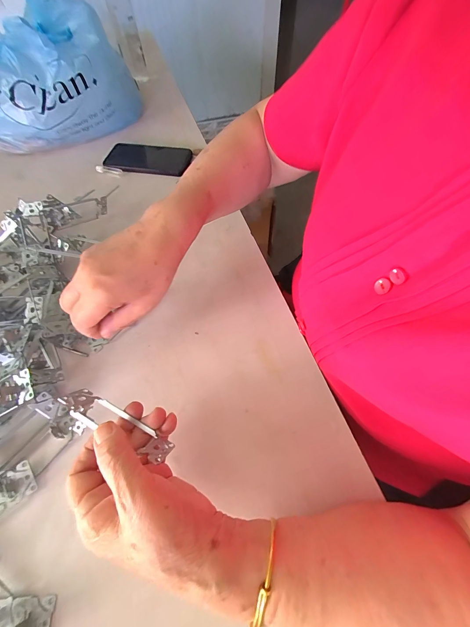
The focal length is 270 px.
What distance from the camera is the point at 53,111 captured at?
498 millimetres

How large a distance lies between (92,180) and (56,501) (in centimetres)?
52.2

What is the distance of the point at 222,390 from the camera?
32.0 cm

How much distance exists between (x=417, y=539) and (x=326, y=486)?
2.97 inches

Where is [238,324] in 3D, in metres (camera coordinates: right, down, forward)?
(0.004, 0.014, 0.354)

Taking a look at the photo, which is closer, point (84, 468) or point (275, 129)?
point (84, 468)

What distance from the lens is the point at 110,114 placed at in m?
0.577

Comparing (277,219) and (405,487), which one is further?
(277,219)

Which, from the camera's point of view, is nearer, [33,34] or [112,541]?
[112,541]

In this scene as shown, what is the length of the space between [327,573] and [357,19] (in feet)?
1.359

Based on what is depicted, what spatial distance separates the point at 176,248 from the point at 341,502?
0.965 ft

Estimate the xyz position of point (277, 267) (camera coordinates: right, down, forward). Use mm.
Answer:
(212, -228, 1339)

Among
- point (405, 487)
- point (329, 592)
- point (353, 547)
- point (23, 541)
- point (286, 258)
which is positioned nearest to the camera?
point (329, 592)

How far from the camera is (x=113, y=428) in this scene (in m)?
0.215

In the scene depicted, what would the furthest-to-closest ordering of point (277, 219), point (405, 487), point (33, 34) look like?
1. point (277, 219)
2. point (33, 34)
3. point (405, 487)

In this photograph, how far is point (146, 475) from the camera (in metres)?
0.189

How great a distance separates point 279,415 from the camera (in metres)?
0.300

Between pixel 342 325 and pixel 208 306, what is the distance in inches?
7.49

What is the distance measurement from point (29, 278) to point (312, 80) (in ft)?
1.307

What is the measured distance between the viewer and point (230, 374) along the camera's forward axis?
328 millimetres

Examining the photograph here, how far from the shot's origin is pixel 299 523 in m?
0.220

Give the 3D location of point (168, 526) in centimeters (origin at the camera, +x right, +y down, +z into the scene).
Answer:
(-4.4, 14.0, 17.6)

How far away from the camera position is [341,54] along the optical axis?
9.02 inches
